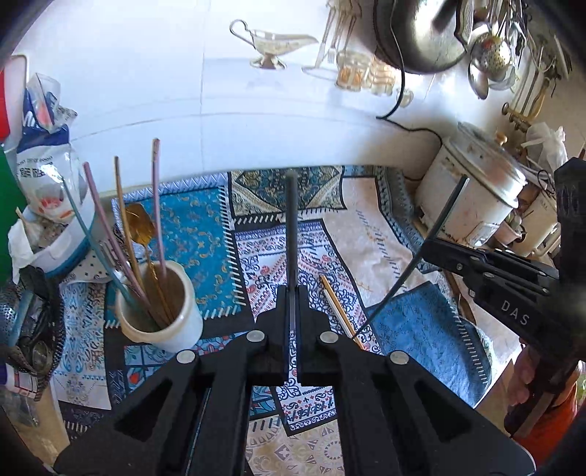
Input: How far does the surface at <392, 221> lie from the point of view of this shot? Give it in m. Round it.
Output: 0.49 meters
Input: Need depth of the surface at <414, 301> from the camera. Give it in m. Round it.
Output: 0.36 meters
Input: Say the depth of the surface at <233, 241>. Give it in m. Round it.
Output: 0.36 meters
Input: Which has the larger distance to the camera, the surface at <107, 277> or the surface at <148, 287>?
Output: the surface at <107, 277>
